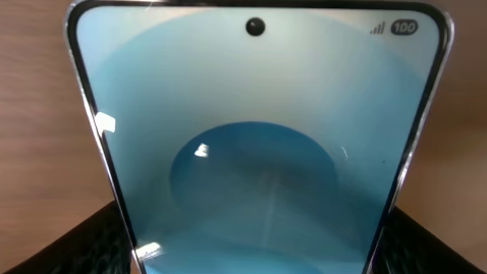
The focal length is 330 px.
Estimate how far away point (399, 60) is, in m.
0.064
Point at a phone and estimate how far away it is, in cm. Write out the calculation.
Location: (258, 92)
Edge pixels: (96, 138), (417, 138)
Apparent size = 417 - 96 = 321 px
True size ~ 7.2 cm
Distance = focal length * true size / apparent size = 330 * 7.2 / 321 = 7.4 cm
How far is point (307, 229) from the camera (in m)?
0.088
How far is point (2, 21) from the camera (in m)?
0.104
